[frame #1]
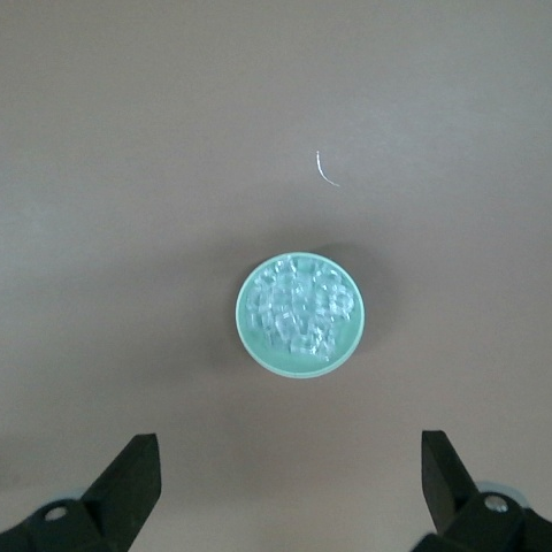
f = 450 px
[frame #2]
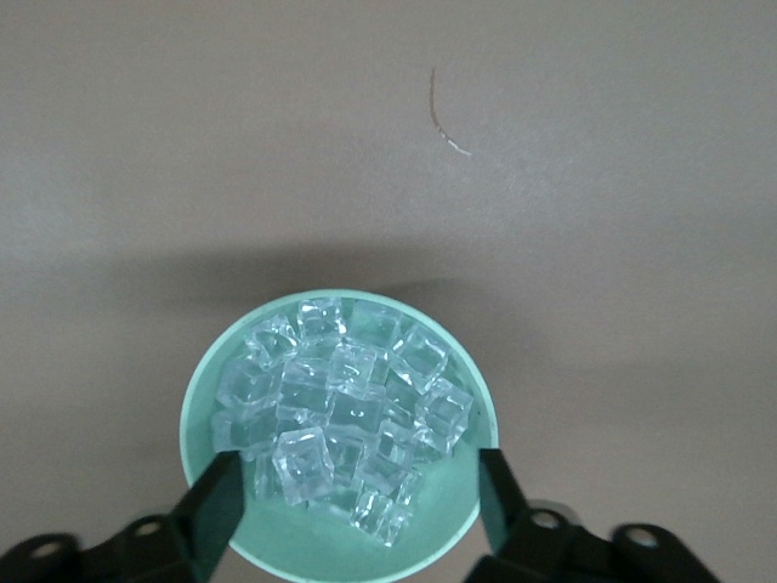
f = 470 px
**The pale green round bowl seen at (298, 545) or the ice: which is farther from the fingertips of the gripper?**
The pale green round bowl.

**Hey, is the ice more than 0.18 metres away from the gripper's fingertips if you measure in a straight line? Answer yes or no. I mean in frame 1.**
Yes.

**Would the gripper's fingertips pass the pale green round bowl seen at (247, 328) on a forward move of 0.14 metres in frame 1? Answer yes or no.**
No.

